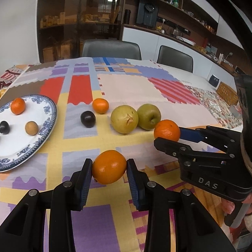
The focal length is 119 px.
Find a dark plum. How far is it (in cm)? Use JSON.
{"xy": [88, 119], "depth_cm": 20.7}
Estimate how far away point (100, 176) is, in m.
0.11
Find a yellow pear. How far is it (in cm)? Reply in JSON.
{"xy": [124, 119], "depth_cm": 18.5}
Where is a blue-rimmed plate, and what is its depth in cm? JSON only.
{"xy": [47, 118], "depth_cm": 21.1}
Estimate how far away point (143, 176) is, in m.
0.09
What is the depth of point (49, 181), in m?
0.14
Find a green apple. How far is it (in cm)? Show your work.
Location: (149, 118)
Edges: (148, 103), (150, 130)
Apparent size = sqrt((150 - 148)**2 + (130 - 103)**2) = 27 px
Actual size ~ 5.0 cm
Depth = focal length * actual size / apparent size = 119 * 5.0 / 27 = 22.0 cm
